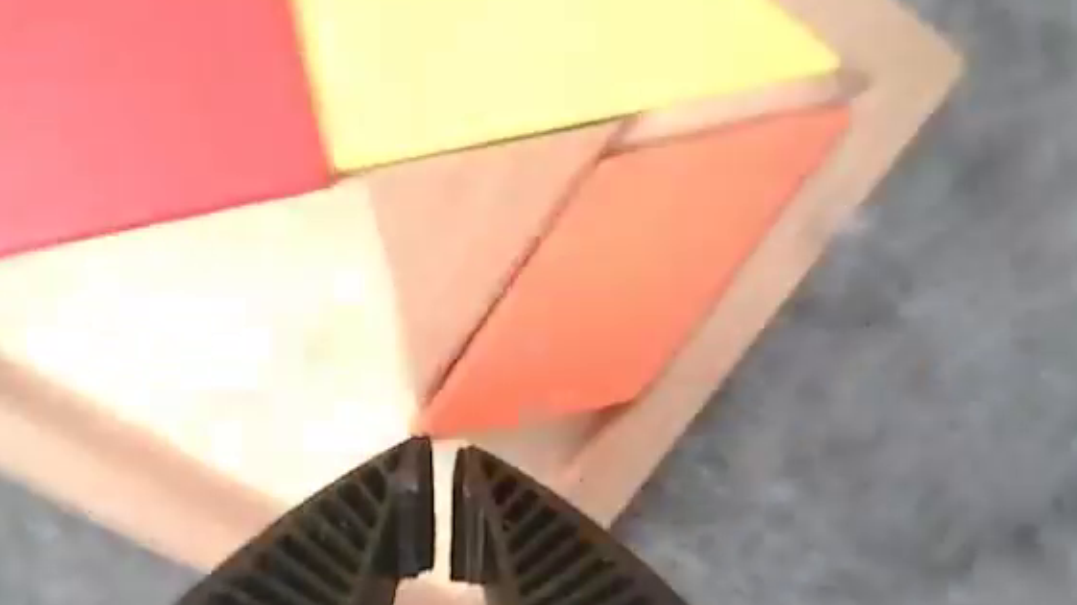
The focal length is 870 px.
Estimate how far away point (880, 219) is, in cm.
13.3
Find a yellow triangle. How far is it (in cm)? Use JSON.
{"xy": [507, 2], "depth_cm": 11.4}
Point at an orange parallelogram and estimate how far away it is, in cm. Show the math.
Position in the image: (642, 271)
Edge pixels: (557, 206), (704, 318)
Span in pixels = sqrt((704 - 557)^2 + (318 - 206)^2) = 185 px
Actual span: about 2.8 cm
Depth = focal length * actual span / span in pixels = 870 * 2.8 / 185 = 13.2 cm
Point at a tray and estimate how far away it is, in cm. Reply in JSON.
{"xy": [891, 60], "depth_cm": 12.1}
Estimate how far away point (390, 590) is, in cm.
10.6
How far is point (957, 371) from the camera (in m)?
0.140
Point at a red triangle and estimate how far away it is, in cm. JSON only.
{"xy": [106, 60], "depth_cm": 11.2}
